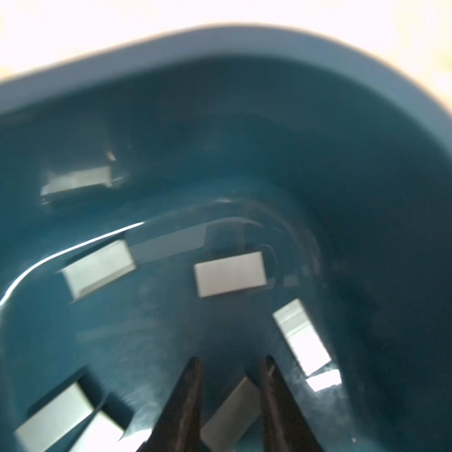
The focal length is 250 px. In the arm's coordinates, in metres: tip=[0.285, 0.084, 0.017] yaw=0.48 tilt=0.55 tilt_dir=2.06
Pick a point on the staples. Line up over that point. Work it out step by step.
Staples: at (228, 274)
Where the gripper would land: (227, 365)
Error right in the image ~ 0.000 m
Error up in the image ~ 0.033 m
Image right, in the arm's axes = (cos(yaw), sin(yaw)) = (cos(0.48), sin(0.48)) = (0.887, 0.462)
Image up, in the arm's axes = (-sin(yaw), cos(yaw)) = (-0.462, 0.887)
Move = error right * image right + error up * image up = 0.000 * (0.887, 0.462) + 0.033 * (-0.462, 0.887) = (-0.015, 0.029) m
New position = tip + move = (0.285, 0.084) + (-0.015, 0.029) = (0.270, 0.113) m
Distance to move = sqrt((-0.015)**2 + 0.029**2) = 0.033 m
Lined up before moving (within 0.02 m)? 0.033 >= 0.02, so no
